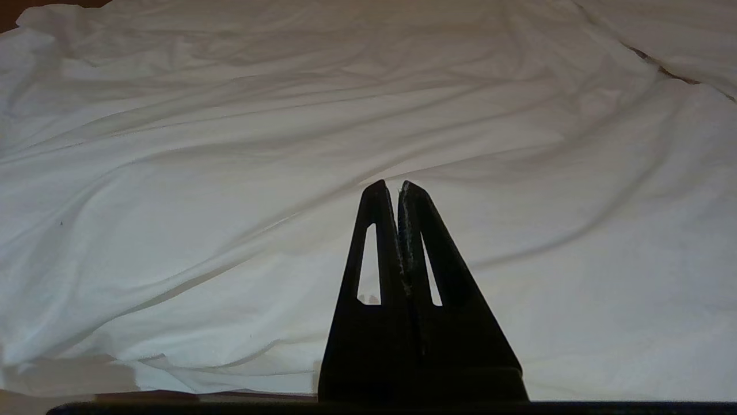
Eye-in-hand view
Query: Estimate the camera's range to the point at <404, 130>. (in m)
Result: Approximately 0.435 m
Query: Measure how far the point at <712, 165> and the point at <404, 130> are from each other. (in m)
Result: Approximately 0.333 m
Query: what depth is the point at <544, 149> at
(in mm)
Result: Approximately 439 mm
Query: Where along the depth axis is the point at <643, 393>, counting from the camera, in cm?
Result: Approximately 33.5 cm
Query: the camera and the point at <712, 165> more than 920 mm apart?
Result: No
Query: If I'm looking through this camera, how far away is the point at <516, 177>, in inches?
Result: Approximately 15.1 in
